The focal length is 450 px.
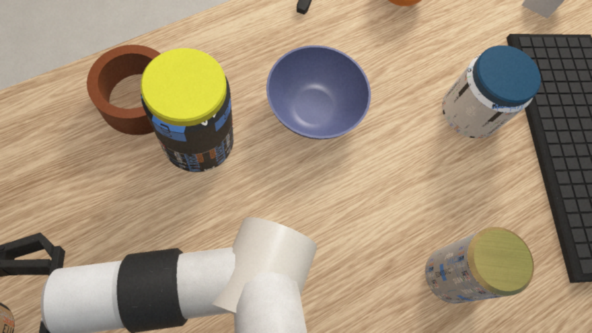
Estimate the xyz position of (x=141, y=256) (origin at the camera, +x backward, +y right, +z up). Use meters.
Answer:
(-0.379, -0.129, -0.075)

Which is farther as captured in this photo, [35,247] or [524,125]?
[524,125]

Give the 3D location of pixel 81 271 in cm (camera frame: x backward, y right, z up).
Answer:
(-37.2, -17.6, -8.7)

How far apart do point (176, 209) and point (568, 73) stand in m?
0.57

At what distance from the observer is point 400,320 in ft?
1.72

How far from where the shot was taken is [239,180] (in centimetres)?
56.2

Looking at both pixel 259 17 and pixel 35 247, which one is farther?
pixel 259 17

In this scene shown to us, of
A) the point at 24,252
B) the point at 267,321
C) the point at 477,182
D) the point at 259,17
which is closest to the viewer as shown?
the point at 267,321

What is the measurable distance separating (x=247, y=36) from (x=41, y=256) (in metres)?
0.38

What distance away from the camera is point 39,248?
41.5 cm

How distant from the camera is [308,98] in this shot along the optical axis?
1.991 feet

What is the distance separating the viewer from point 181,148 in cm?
48.6

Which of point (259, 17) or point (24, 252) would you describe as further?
point (259, 17)

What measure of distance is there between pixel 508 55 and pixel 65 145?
1.799 feet

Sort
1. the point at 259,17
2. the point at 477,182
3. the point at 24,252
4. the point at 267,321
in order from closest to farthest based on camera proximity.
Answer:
1. the point at 267,321
2. the point at 24,252
3. the point at 477,182
4. the point at 259,17

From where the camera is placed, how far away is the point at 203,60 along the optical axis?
453mm

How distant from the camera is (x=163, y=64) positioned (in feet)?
1.47

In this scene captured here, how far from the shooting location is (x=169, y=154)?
20.54 inches

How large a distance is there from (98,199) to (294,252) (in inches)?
11.26

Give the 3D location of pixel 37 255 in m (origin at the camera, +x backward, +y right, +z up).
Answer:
(-0.509, -0.291, -0.100)

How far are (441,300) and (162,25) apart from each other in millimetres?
1413

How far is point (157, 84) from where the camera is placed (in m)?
0.44

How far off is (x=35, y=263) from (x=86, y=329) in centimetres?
7.8
